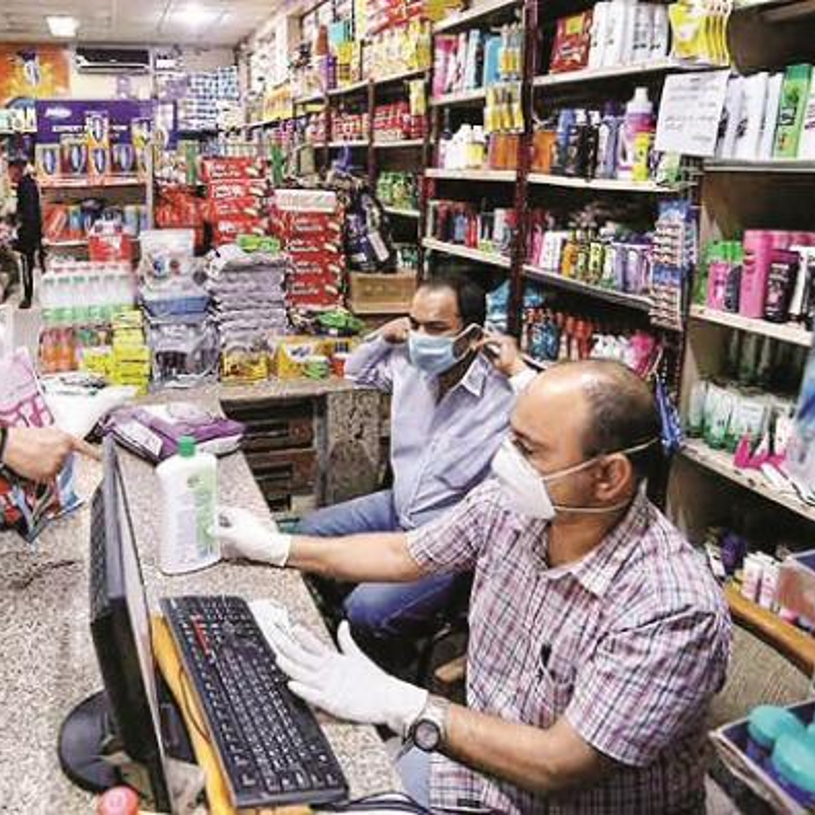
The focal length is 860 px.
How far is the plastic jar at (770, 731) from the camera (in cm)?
96.5
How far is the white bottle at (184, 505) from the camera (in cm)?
192.1
